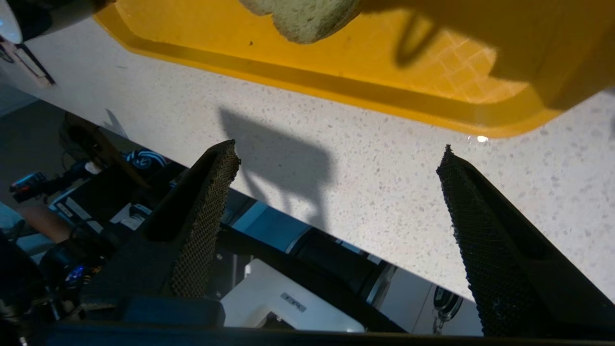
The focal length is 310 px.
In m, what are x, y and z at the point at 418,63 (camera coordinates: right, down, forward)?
(0.059, -0.060, 0.170)

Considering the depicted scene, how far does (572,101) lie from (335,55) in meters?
0.122

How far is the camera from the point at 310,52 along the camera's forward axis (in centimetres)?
20.3

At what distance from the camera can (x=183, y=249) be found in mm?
76

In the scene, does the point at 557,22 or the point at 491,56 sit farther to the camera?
the point at 491,56

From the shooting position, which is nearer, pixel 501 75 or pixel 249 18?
pixel 501 75

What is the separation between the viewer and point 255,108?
27.7 centimetres

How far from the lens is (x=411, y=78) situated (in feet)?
0.584

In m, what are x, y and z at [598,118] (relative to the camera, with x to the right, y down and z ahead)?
(0.132, -0.025, 0.143)

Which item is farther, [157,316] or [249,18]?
[249,18]

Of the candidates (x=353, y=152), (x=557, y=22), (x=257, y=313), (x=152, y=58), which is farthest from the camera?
(x=257, y=313)

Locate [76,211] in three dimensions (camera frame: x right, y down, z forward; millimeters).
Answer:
(-551, 89, 734)

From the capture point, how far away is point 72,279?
46.4 cm

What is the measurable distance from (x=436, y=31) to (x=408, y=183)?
11.1 cm

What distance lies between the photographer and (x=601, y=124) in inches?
5.66

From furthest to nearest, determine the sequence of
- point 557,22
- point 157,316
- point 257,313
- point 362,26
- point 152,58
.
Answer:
point 257,313
point 152,58
point 362,26
point 557,22
point 157,316

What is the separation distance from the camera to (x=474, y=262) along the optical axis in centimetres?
9.7

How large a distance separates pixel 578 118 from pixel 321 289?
380 millimetres

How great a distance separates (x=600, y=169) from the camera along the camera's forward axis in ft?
0.510

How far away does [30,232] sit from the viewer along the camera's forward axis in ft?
3.593

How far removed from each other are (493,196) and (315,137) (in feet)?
0.562

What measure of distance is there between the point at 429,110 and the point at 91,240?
0.572m

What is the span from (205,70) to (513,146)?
24.5cm
